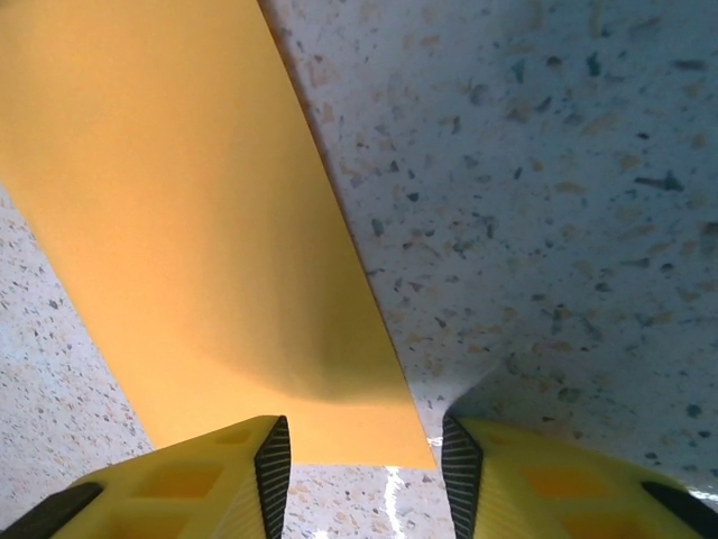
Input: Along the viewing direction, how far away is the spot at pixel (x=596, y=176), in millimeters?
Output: Around 61 millimeters.
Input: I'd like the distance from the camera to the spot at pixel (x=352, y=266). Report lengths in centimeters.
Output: Around 8.4 centimeters.
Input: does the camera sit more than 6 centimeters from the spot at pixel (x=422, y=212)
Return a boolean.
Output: True
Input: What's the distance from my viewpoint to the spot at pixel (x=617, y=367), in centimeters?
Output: Around 7.1 centimeters.
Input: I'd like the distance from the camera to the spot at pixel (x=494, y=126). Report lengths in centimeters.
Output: Around 6.3 centimeters.
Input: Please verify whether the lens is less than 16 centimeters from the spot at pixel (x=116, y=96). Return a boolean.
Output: True
